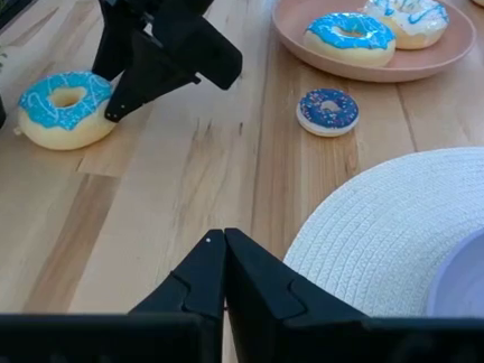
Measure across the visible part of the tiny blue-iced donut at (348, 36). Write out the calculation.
True size: about 7.8 cm
Edges: (310, 23), (393, 51)
Apparent size = sqrt((393 - 310)^2 + (51 - 23)^2) = 88 px
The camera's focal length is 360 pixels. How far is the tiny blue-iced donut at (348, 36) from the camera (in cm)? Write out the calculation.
Depth = focal length * true size / apparent size = 360 * 7.8 / 88 = 31.9 cm
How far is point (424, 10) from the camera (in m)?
0.352
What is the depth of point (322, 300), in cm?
6.4
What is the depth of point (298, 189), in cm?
25.8
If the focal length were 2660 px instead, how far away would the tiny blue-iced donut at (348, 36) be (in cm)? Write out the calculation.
Depth = focal length * true size / apparent size = 2660 * 7.8 / 88 = 235.8 cm
